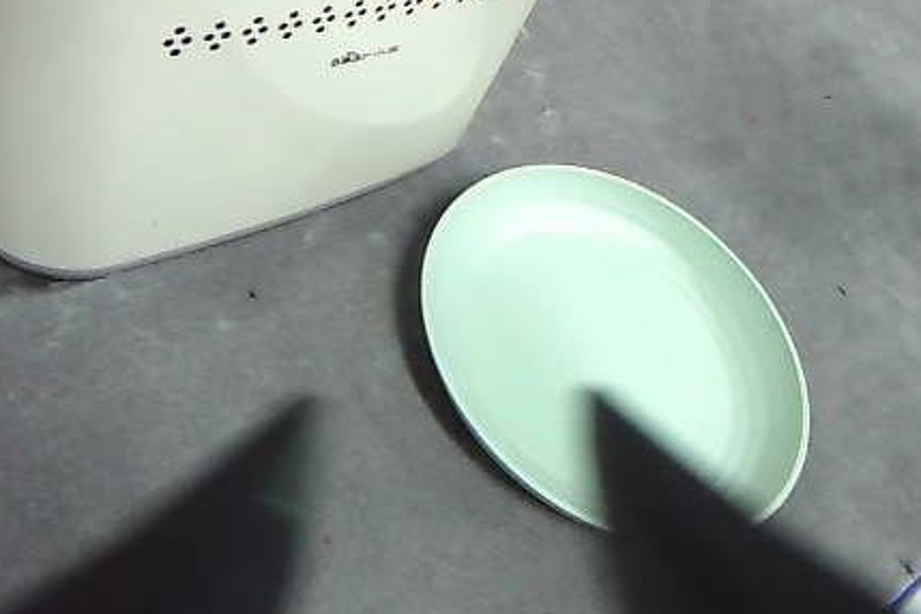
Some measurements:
Were the toaster dragged directly away from the gripper, would it drift left or right in this view?
left
Should an alarm that triggers when the toaster is right of the gripper in the camera view stay silent?
yes
